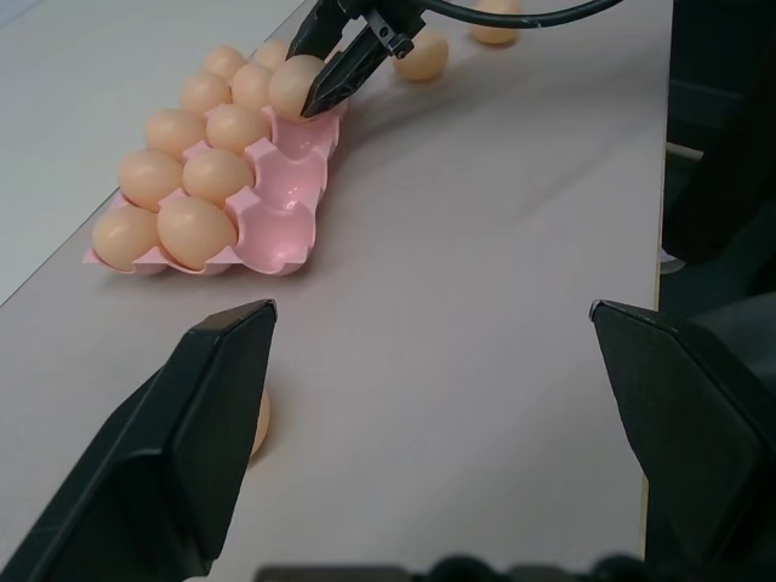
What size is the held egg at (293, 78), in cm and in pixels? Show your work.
Actual size: about 4.4 cm
Endpoints: (278, 114), (303, 56)
Apparent size = sqrt((303 - 278)^2 + (114 - 56)^2) = 63 px
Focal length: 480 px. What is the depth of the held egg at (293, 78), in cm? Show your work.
Depth = focal length * actual size / apparent size = 480 * 4.4 / 63 = 33.5 cm
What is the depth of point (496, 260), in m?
0.274
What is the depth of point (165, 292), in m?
0.293
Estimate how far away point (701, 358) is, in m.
0.070
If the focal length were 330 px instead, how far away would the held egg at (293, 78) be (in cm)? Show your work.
Depth = focal length * actual size / apparent size = 330 * 4.4 / 63 = 23.0 cm
